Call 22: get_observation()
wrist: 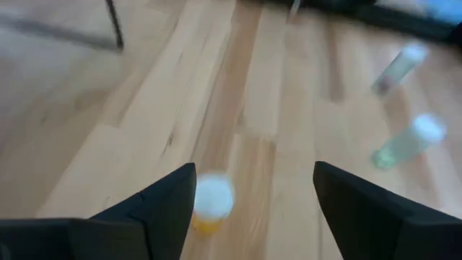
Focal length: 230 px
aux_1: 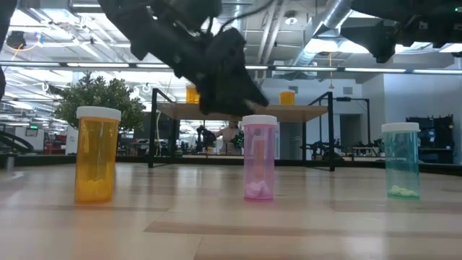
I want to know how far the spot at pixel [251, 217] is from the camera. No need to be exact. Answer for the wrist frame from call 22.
Roughly 20 cm.
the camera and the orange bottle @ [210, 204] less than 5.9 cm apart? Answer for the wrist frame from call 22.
Nope
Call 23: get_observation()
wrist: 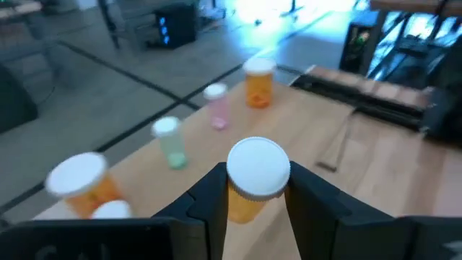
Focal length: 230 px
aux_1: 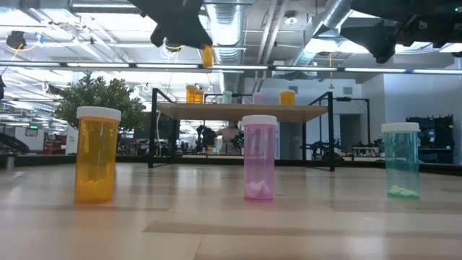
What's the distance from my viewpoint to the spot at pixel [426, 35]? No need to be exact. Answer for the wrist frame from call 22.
Its depth is about 42 cm.
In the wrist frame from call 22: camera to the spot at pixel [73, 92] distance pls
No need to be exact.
Roughly 24 cm from the viewpoint.
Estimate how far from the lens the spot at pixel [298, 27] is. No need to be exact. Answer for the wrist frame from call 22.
Depth: 39 cm.
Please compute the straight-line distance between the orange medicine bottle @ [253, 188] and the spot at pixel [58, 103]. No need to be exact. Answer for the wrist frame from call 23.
approx 273 cm
